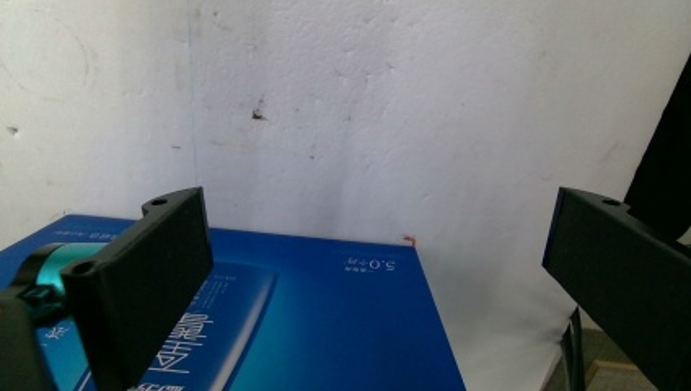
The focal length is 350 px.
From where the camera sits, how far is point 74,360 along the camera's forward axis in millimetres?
130

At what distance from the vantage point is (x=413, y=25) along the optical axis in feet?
0.662

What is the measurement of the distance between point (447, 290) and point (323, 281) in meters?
0.114

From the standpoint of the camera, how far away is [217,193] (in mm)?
236

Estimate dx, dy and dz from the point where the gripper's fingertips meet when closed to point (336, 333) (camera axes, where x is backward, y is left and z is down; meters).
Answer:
(-0.054, 0.014, 0.059)

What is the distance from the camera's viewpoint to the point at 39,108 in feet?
0.702

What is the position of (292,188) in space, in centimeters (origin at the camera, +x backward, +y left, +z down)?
(-23.5, 3.4, -0.4)

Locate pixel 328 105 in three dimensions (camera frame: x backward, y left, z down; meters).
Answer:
(-0.217, 0.009, -0.055)

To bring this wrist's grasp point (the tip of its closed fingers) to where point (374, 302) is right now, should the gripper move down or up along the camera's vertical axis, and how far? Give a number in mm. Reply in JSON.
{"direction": "down", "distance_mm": 52}

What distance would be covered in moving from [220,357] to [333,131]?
0.140 metres

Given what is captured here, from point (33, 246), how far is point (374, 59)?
22.5cm

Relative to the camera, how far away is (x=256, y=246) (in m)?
0.230

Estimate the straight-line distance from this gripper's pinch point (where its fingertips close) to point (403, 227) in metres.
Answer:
0.140

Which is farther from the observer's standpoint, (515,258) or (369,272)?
(515,258)

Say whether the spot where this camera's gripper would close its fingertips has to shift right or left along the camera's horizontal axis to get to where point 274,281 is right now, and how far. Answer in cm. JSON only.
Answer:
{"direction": "left", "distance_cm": 5.0}

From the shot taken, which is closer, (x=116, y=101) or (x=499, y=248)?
(x=116, y=101)

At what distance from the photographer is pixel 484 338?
286mm

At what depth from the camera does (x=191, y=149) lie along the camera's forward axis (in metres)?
0.225

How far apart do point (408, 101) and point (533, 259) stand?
15.3 centimetres

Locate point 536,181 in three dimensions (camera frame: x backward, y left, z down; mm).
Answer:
(-238, -131, -9)

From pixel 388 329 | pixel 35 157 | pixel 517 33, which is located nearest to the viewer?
pixel 388 329

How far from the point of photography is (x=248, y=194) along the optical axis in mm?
237

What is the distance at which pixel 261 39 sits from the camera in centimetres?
20.3

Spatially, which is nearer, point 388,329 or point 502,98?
point 388,329

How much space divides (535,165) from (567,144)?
24mm

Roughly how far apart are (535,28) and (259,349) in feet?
0.744

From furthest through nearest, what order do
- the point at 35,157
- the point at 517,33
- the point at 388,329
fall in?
the point at 35,157
the point at 517,33
the point at 388,329
